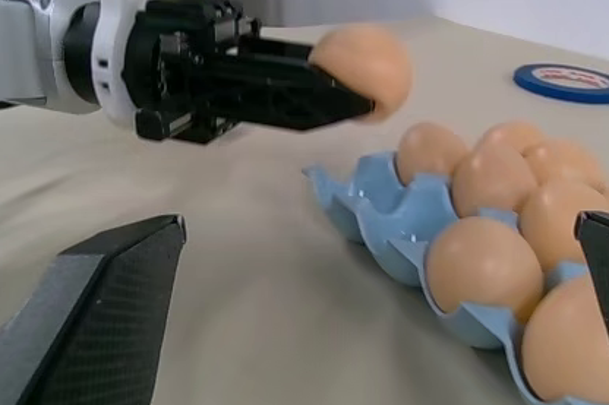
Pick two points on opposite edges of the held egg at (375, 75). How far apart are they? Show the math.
Actual size ~ 4.2 cm
Opposite edges: (337, 28), (401, 106)
Size in pixels = sqrt((401 - 337)**2 + (106 - 28)**2) = 101 px
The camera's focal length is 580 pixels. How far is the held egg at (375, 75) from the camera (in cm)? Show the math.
Depth = focal length * actual size / size in pixels = 580 * 4.2 / 101 = 24.1 cm
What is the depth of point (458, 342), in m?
0.23
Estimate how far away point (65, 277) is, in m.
0.07
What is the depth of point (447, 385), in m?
0.21
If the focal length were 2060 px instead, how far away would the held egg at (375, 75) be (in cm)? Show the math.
Depth = focal length * actual size / size in pixels = 2060 * 4.2 / 101 = 85.7 cm
